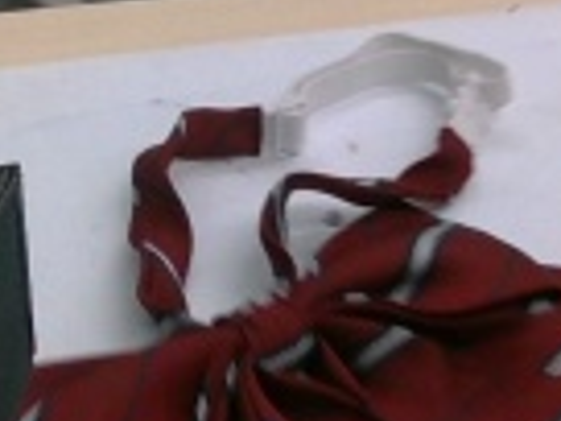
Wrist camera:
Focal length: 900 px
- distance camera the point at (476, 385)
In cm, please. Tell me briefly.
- The z-distance from the camera to the point at (476, 385) is 19 cm.
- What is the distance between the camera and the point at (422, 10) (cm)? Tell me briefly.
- In this image, the depth of the point at (422, 10) is roughly 37 cm.
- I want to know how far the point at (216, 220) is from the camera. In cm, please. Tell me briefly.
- The point at (216, 220) is at a depth of 23 cm.
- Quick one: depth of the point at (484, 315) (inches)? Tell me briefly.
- Along the camera's viewing axis, the point at (484, 315) is 8 in out.
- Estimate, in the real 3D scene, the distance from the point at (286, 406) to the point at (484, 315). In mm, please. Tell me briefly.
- The real-world distance between the point at (286, 406) and the point at (484, 315) is approximately 49 mm.
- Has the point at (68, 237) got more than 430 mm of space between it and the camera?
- no
